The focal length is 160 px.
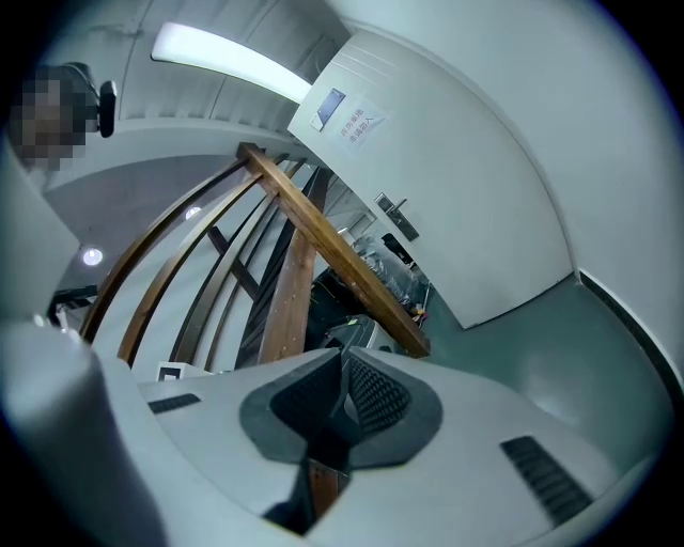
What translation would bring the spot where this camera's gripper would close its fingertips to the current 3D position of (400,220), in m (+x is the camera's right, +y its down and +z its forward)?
(0.344, -0.360, 0.806)

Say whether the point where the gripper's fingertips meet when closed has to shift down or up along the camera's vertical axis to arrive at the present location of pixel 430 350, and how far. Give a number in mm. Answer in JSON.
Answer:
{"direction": "down", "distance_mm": 589}

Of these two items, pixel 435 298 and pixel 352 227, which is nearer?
pixel 435 298

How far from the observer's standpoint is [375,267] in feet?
5.317

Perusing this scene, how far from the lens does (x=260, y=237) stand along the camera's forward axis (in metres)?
2.467

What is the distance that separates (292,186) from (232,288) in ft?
4.961

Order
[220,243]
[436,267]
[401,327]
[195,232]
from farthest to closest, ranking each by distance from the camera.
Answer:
[220,243], [401,327], [436,267], [195,232]

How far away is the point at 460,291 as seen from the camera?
3.015ft

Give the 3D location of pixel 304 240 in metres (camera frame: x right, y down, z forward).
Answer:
(-0.285, -0.222, 1.125)

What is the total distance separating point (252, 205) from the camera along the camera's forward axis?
2653mm

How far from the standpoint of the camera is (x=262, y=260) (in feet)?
7.575

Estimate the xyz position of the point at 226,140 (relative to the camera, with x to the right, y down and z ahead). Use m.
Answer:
(-0.946, -1.057, 0.907)

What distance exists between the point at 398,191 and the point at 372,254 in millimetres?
832

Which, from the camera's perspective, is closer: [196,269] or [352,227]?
[196,269]

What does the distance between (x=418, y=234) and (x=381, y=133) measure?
0.624 metres

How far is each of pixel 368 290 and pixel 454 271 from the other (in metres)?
0.574

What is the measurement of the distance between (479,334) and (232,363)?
2.283 metres

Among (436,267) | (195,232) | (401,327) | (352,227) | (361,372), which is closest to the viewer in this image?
(361,372)

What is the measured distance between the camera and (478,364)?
0.748 m

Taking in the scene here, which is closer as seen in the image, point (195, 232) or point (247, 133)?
point (195, 232)

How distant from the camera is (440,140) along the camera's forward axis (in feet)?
2.006

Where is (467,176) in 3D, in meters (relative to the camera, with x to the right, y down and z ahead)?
(0.630, -0.486, 0.634)

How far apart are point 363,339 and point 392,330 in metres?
0.490

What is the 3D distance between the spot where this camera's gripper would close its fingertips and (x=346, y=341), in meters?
0.715

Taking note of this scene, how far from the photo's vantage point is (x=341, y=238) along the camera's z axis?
1.153 metres

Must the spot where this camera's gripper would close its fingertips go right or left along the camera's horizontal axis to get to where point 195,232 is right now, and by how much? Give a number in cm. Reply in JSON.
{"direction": "left", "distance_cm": 65.7}

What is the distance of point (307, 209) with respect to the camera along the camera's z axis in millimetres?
1083
